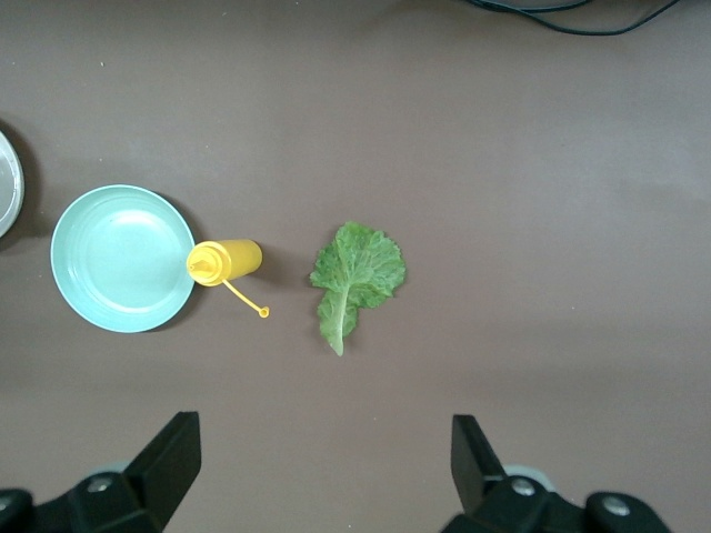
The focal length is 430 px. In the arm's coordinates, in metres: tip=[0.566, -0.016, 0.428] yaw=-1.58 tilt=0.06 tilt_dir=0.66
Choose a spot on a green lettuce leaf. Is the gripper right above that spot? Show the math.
Green lettuce leaf: pixel (359, 269)
Going straight down, the gripper lands at: (358, 290)
Error right in the picture ≈ 0.002 m
Error up in the picture ≈ 0.029 m
Picture right, in the arm's axes = (cos(yaw), sin(yaw)) = (cos(-1.58), sin(-1.58)) = (-0.009, -1.000)
Picture up, in the arm's axes = (-sin(yaw), cos(yaw)) = (1.000, -0.009)
Move = error right × picture right + error up × picture up = 0.002 × (-0.009, -1.000) + 0.029 × (1.000, -0.009) = (0.029, -0.002) m
New position = tip + move = (0.566, -0.016) + (0.029, -0.002) = (0.595, -0.018) m
Length of the move = √(0.029² + (-0.002)²) = 0.029 m
Lined up (within 0.02 m)? 0.029 ≥ 0.02, so no
